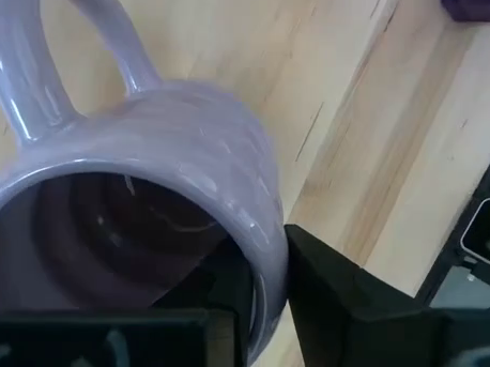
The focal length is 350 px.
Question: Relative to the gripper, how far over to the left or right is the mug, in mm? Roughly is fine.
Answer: Left: 24 millimetres.

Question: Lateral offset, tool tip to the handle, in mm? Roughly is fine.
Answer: Left: 57 millimetres.

